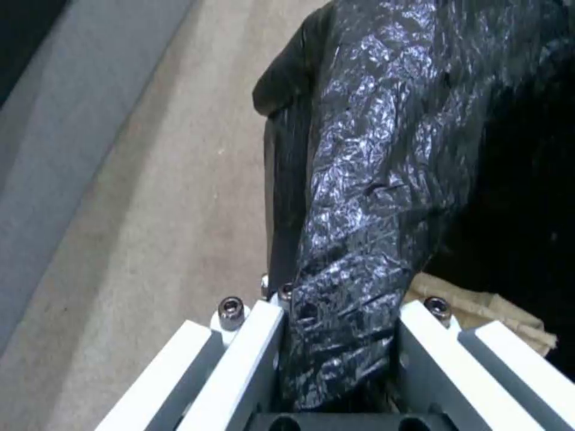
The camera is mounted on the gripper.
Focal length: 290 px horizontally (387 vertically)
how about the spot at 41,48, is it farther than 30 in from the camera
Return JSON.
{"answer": false}

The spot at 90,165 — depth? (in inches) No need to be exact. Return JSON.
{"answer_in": 19}

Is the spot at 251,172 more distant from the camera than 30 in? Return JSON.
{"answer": false}

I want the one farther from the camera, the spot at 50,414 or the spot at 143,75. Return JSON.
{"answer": "spot at 143,75"}

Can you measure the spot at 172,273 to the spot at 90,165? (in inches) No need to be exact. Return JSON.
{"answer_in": 8}

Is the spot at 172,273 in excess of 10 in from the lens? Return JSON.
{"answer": true}

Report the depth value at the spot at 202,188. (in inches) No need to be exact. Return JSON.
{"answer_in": 19}

